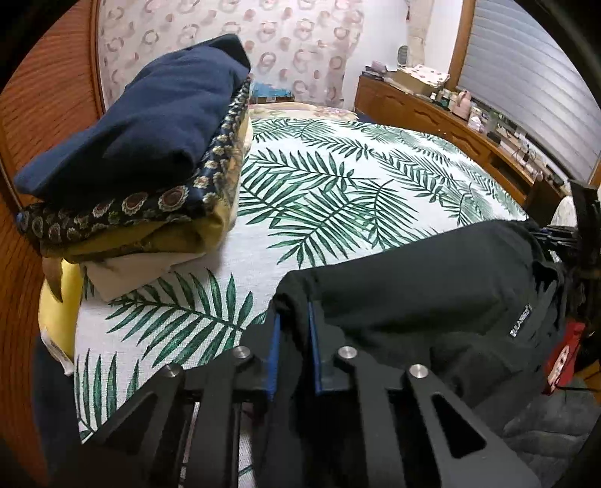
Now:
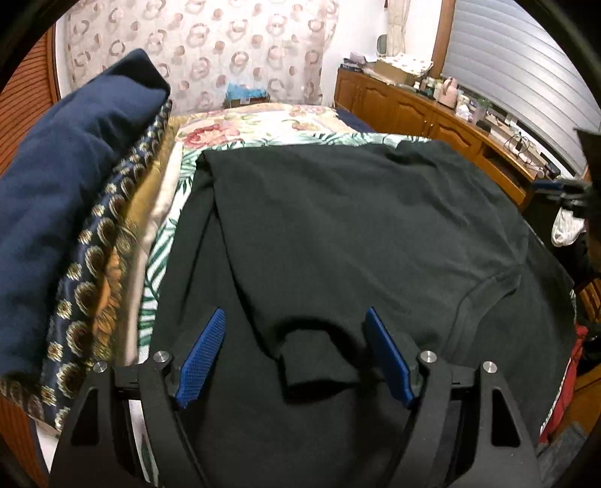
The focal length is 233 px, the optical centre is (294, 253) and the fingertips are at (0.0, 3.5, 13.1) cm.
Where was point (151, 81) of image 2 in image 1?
[240, 59]
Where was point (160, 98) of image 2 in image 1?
[245, 73]
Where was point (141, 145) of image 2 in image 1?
[239, 99]
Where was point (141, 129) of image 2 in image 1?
[237, 88]
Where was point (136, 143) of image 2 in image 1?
[235, 96]
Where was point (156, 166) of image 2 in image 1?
[245, 117]
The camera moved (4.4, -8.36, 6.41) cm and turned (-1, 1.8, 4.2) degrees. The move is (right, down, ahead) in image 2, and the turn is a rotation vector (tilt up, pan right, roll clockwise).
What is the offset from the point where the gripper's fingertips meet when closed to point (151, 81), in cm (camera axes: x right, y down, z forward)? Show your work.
Same point in image 1: (240, 59)
Lens distortion: too large to triangulate
Estimated depth ≈ 14.6 cm
Right of the camera ≈ -13.9 cm
Down from the camera ≈ -16.7 cm
From the fingertips = (right, down, depth) - fingertips = (-13.9, -16.7, 14.6) - (0.0, 3.5, 13.1) = (-13.9, -20.2, 1.5) cm
Between the fingers? no
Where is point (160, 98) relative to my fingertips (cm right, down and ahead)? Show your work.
Same point in image 1: (245, 73)
Lens distortion: too large to triangulate
Estimated depth ≈ 16.3 cm
Right of the camera ≈ -13.3 cm
Down from the camera ≈ -15.3 cm
From the fingertips = (right, down, depth) - fingertips = (-13.3, -15.3, 16.3) - (0.0, 3.5, 13.1) = (-13.3, -18.8, 3.2) cm
Between the fingers? no
